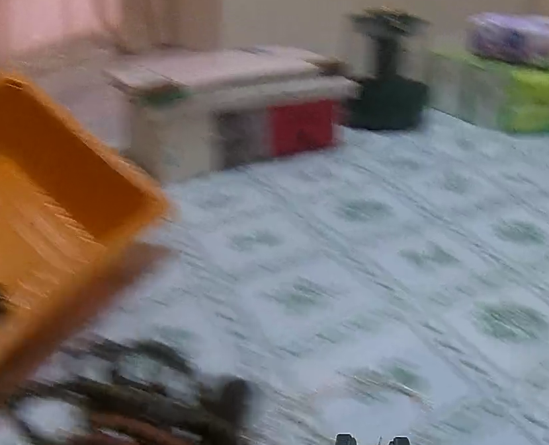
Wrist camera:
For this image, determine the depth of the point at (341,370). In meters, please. 0.247 meters
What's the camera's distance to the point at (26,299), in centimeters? 32.1 centimeters
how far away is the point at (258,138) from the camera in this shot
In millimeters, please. 543 millimeters
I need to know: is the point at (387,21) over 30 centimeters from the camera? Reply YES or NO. YES
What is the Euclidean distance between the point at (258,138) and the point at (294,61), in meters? 0.099 meters
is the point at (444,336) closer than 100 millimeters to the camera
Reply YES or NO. NO
